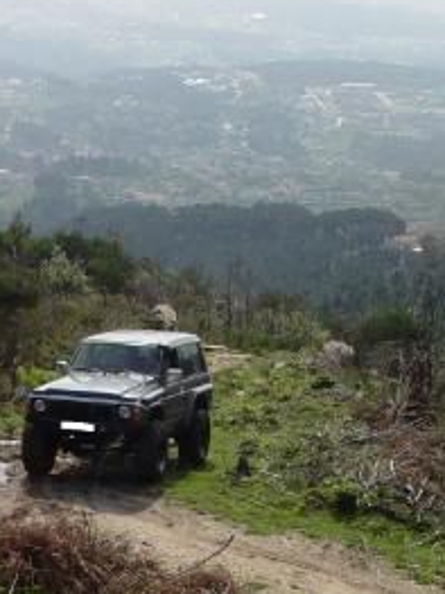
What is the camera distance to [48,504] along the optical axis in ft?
50.8

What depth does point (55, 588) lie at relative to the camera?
12.4m

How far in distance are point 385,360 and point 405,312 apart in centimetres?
1060

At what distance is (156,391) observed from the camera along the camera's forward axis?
17327 millimetres

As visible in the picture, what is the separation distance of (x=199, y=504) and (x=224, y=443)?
12.8 feet

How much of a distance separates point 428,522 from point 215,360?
12993mm

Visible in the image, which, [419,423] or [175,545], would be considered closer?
[175,545]

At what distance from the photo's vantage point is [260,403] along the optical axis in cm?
2439

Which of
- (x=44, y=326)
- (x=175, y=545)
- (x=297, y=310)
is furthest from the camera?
(x=297, y=310)

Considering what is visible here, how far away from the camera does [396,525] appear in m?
17.2

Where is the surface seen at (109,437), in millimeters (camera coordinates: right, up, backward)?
(-1406, -1744, -16711)

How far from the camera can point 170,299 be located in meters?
47.4

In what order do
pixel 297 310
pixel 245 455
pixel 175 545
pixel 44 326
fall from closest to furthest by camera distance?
pixel 175 545 < pixel 245 455 < pixel 44 326 < pixel 297 310

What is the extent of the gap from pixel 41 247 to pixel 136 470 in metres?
27.4

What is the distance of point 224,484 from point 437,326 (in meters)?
16.6

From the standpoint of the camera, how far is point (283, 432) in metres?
21.9

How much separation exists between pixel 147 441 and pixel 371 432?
5.43m

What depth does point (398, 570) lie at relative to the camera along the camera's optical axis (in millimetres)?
15492

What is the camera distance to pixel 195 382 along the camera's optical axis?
1877cm

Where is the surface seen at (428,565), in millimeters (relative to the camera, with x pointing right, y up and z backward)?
(2404, -3138, -15717)

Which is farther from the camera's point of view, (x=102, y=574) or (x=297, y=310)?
(x=297, y=310)

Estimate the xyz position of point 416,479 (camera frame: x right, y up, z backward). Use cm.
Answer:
(267, -252, -1863)

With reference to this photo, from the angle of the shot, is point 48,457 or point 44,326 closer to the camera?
point 48,457
